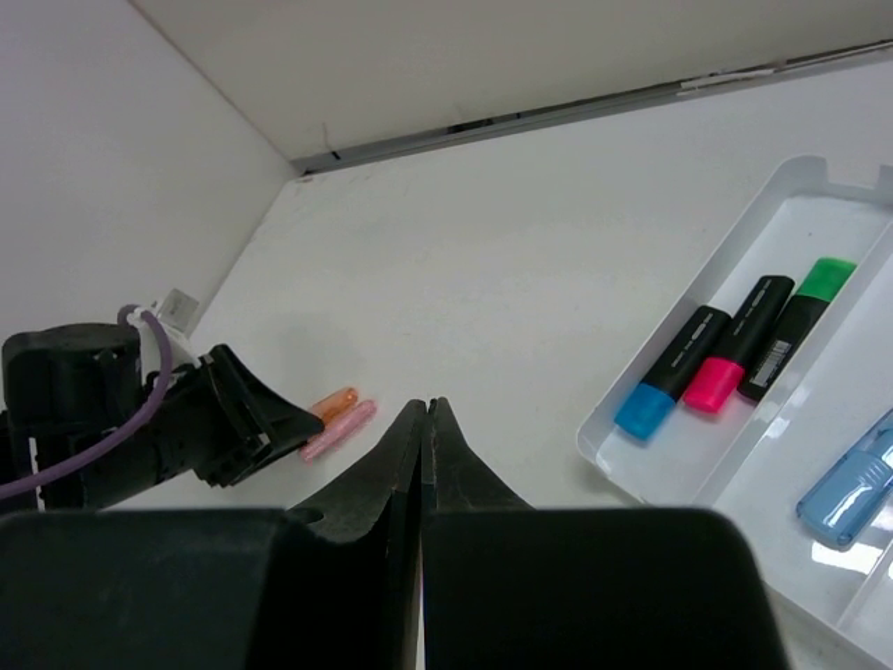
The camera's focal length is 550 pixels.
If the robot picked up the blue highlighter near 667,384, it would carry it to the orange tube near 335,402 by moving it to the left in the frame.
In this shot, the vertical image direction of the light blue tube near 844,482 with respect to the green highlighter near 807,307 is down.
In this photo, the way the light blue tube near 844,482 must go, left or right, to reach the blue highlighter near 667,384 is left.
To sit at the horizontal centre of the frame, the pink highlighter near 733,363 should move left.
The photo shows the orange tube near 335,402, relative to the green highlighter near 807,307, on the left.
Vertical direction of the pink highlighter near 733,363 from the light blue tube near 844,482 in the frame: up
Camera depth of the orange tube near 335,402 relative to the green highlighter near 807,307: farther.
